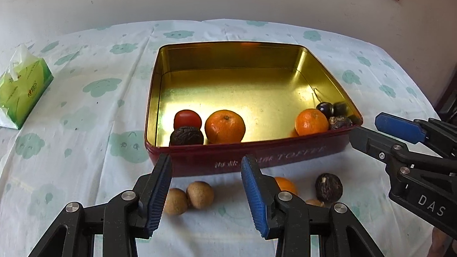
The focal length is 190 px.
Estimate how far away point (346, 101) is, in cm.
19.9
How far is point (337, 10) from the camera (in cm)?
52.3
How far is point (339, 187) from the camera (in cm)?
14.8
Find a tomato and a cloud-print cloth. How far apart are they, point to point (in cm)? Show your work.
Tomato: at (186, 117), depth ≈ 20.2 cm
Cloud-print cloth: at (79, 147), depth ≈ 19.8 cm
Difference in the image plane ≈ 14.1 cm
Depth difference = 20.2 - 19.8 = 0.4 cm
Straight-line distance = √(difference in the image plane² + depth difference²) = √(14.1² + 0.4²) = 14.1 cm
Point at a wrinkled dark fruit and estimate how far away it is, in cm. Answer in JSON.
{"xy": [328, 184], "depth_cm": 14.8}
